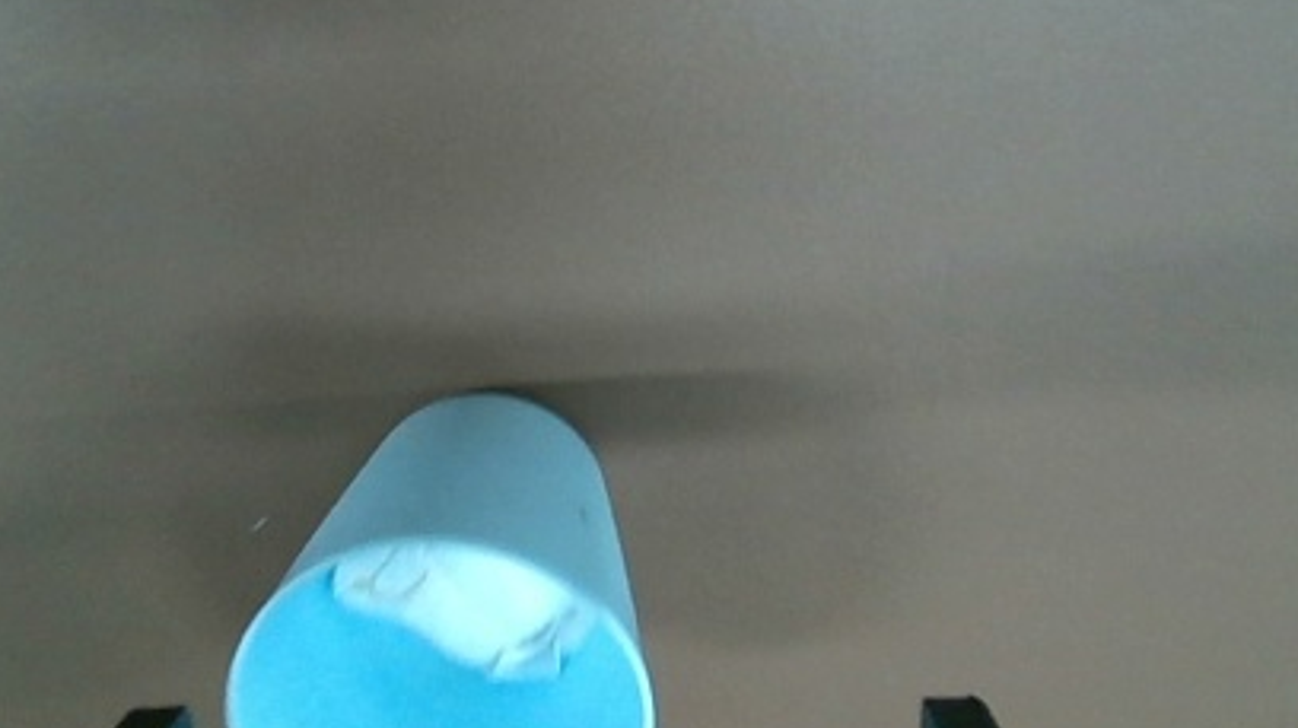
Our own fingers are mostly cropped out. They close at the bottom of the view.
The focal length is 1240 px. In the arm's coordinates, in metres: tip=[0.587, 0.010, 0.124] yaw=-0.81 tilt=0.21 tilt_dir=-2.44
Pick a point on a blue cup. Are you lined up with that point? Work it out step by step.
Blue cup: at (450, 694)
Spot straight below the gripper: (597, 349)
Offset right in the image ≈ -0.034 m
Offset up in the image ≈ -0.070 m
Image right, in the arm's axes = (cos(yaw), sin(yaw)) = (cos(-0.81), sin(-0.81)) = (0.689, -0.724)
Image up, in the arm's axes = (-sin(yaw), cos(yaw)) = (0.724, 0.689)
Move = offset right * image right + offset up * image up = -0.034 * (0.689, -0.724) + (-0.070) * (0.724, 0.689) = (-0.074, -0.024) m
Target = tip + move = (0.587, 0.010) + (-0.074, -0.024) = (0.513, -0.014) m
Length of the move = sqrt((-0.074)^2 + (-0.024)^2) = 0.078 m
Lined up (within 0.02 m)? 0.078 >= 0.02, so no
